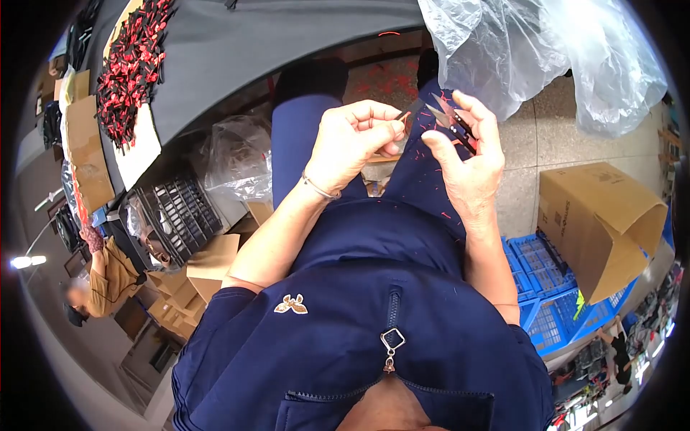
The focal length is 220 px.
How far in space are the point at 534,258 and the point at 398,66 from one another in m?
1.185

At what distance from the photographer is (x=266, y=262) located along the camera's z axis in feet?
0.896

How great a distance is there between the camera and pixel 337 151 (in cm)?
21.7

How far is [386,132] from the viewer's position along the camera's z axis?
0.684 ft

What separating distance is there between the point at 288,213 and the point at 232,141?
0.637 m

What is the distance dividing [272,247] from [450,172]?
0.743 ft

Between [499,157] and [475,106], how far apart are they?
0.054 meters

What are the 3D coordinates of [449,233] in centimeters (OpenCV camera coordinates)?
(15.3, 3.4, 32.7)

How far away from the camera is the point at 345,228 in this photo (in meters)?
0.307

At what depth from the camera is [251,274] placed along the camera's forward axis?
10.94 inches

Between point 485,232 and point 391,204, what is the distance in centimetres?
15.2

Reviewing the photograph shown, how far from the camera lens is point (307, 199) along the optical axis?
0.233 meters

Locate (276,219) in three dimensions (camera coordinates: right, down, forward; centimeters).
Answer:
(-9.2, 0.9, 25.5)

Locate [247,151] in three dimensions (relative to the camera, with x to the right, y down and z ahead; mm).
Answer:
(-403, -232, 755)

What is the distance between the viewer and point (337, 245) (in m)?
0.292

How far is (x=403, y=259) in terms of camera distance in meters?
0.275

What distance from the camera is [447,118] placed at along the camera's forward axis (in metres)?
0.192

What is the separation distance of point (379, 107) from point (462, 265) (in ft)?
0.855
